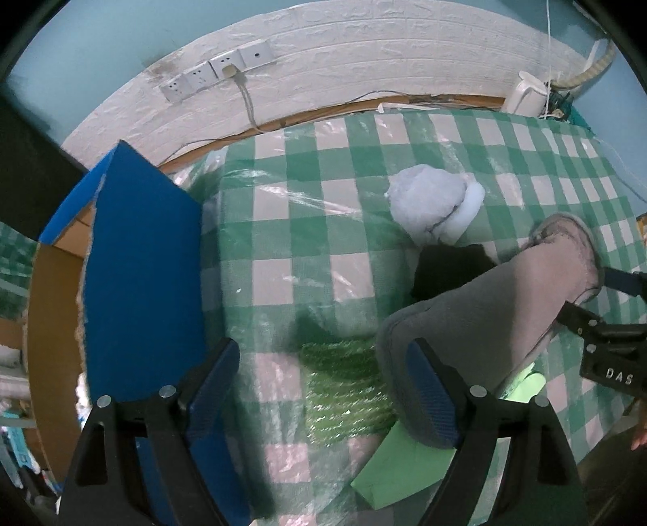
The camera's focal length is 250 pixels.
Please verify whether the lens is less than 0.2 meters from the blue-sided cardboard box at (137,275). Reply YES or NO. YES
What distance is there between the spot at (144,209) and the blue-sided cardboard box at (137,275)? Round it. About 0.05 meters
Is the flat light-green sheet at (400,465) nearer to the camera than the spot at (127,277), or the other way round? The spot at (127,277)
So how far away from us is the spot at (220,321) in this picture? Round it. About 0.17 meters
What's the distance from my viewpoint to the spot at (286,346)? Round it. About 0.17 meters
